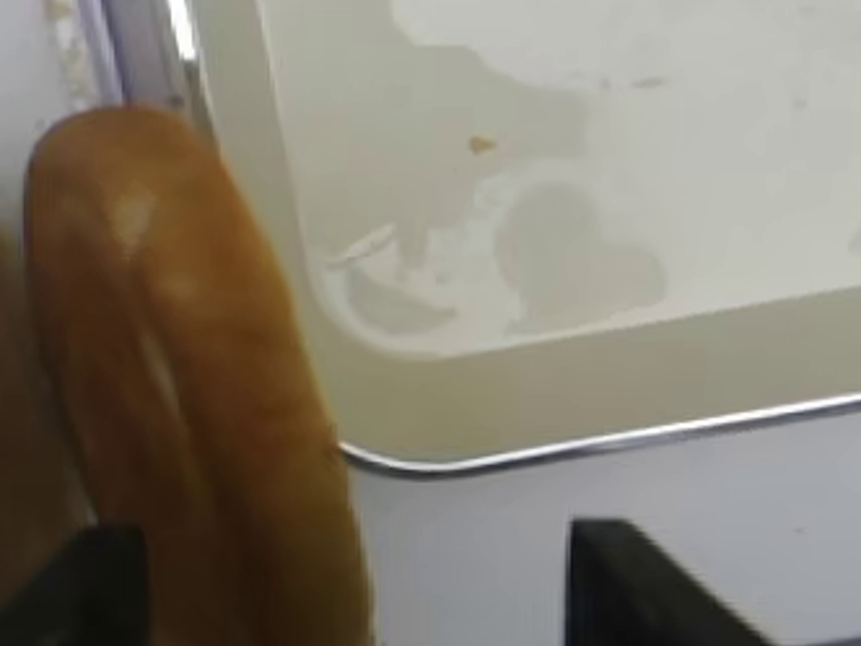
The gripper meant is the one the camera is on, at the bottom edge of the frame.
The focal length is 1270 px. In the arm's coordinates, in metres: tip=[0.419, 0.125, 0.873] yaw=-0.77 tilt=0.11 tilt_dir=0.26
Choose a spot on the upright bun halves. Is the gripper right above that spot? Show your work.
Upright bun halves: pixel (198, 421)
Spot straight below the gripper: (350, 541)
Offset right in the picture ~ -0.016 m
Offset up in the picture ~ 0.012 m
Picture right, in the arm's axes = (cos(yaw), sin(yaw)) = (cos(-0.77), sin(-0.77)) = (0.718, -0.696)
Picture up, in the arm's axes = (-sin(yaw), cos(yaw)) = (0.696, 0.718)
Move = offset right * picture right + offset up * picture up = -0.016 * (0.718, -0.696) + 0.012 * (0.696, 0.718) = (-0.003, 0.020) m
Target = tip + move = (0.419, 0.125) + (-0.003, 0.020) = (0.416, 0.145) m
Distance to move = sqrt((-0.003)**2 + 0.020**2) = 0.02022 m
Lined up (within 0.02 m)? 0.02022 >= 0.02, so no
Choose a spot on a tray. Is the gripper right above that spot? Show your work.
Tray: pixel (660, 395)
Spot straight below the gripper: (350, 541)
Offset right in the picture ~ 0.053 m
Offset up in the picture ~ -0.007 m (as if seen from straight overhead; perspective puts the point's pixel above the landing spot)
Picture right, in the arm's axes = (cos(yaw), sin(yaw)) = (cos(-0.77), sin(-0.77)) = (0.718, -0.696)
Picture up, in the arm's axes = (-sin(yaw), cos(yaw)) = (0.696, 0.718)
Move = offset right * picture right + offset up * picture up = 0.053 * (0.718, -0.696) + (-0.007) * (0.696, 0.718) = (0.033, -0.042) m
Target = tip + move = (0.419, 0.125) + (0.033, -0.042) = (0.452, 0.083) m
Distance to move = sqrt(0.033**2 + (-0.042)**2) = 0.053 m
Lined up (within 0.02 m)? 0.053 >= 0.02, so no
